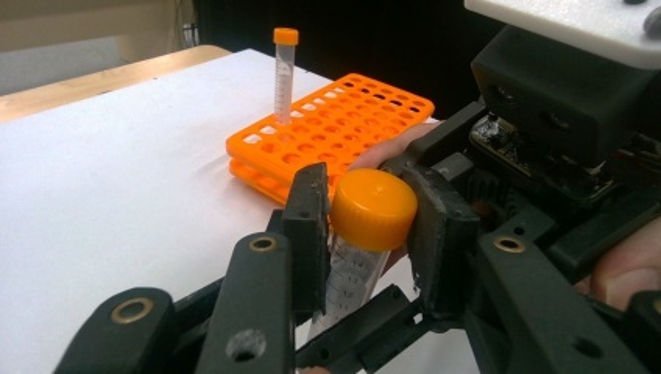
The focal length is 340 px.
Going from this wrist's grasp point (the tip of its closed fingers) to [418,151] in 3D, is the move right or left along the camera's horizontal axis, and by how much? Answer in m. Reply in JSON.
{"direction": "right", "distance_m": 0.025}

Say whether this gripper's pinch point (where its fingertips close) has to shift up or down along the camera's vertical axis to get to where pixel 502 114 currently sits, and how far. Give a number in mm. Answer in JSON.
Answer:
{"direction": "up", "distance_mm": 27}

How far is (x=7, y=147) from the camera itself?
1.031ft

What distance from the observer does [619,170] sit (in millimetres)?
104

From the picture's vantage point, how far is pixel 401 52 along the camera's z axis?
3.387 ft

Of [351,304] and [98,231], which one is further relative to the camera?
[98,231]

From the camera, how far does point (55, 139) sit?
0.333 meters

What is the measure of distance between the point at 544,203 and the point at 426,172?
0.042 metres

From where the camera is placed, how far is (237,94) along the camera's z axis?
462 mm

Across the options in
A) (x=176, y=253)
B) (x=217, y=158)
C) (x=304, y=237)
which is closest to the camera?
(x=304, y=237)

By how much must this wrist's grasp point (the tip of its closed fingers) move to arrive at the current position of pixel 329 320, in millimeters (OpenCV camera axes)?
(-10, 43, 2)

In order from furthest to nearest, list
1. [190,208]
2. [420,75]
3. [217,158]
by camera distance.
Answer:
[420,75]
[217,158]
[190,208]

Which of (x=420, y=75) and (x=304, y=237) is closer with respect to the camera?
(x=304, y=237)

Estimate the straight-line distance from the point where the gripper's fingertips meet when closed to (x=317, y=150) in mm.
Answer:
196

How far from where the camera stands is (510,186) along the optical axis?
0.393 feet

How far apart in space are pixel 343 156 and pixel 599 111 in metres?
0.227

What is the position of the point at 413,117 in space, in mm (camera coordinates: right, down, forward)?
(93, -77, 376)

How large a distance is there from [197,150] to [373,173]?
302 mm

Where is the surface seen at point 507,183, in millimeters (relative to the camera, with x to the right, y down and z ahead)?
(63, -1, 121)

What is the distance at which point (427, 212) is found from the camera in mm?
83

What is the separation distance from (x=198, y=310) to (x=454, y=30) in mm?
1023

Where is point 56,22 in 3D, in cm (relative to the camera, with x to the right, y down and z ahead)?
(-106.8, -64.3, 131.1)

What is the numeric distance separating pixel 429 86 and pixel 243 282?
105.9 centimetres

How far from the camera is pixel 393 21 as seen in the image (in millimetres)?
1010

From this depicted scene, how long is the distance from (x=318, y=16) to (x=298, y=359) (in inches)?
49.35

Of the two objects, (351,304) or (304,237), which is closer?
(304,237)

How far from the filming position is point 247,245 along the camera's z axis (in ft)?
0.232
